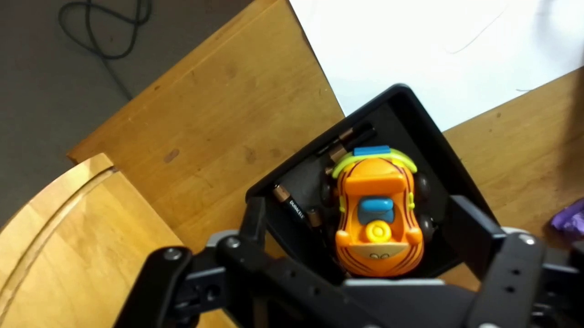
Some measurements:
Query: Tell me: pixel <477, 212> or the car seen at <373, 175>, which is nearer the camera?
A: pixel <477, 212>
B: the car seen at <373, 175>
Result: A
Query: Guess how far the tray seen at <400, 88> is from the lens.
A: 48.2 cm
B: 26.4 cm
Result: B
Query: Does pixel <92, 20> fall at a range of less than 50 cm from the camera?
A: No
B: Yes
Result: A
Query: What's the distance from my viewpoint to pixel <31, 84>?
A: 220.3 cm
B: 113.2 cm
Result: B
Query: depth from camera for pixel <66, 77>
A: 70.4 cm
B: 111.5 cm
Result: B
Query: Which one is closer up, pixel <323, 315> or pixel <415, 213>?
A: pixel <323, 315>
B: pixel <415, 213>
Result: A
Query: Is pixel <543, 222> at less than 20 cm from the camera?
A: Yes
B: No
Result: B
